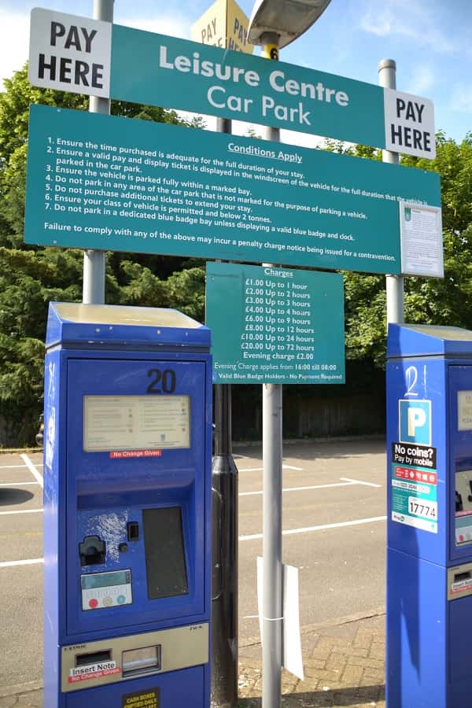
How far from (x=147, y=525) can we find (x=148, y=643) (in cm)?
46

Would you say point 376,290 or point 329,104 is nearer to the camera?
point 329,104

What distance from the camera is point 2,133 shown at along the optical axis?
20844 millimetres

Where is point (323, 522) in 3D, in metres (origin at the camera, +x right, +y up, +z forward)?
(1.26, -2.43, 8.63)

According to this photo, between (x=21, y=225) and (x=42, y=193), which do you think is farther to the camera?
(x=21, y=225)

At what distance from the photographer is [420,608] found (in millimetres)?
3148

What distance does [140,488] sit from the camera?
2.42 meters

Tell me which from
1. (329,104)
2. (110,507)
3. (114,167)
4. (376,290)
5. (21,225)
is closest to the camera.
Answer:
(110,507)

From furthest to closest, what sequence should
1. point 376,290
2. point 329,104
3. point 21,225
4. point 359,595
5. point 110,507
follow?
point 376,290
point 21,225
point 359,595
point 329,104
point 110,507

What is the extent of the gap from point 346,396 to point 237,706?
808 inches

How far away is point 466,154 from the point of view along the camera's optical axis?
19.2 m

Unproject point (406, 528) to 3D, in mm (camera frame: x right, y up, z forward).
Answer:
(931, -952, 3277)

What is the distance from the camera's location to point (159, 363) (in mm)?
2463

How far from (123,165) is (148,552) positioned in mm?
1832

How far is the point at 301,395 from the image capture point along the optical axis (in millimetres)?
22203

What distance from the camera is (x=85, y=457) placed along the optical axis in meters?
2.32

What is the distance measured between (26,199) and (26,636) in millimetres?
3718

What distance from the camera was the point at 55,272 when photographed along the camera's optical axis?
1634 centimetres

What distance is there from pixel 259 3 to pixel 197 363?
1.99 meters

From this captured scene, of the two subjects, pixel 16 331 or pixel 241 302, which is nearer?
pixel 241 302

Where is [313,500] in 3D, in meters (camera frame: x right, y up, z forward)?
(1.32, -2.51, 10.24)

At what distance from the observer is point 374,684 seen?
3836mm

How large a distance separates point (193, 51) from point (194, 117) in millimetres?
15824
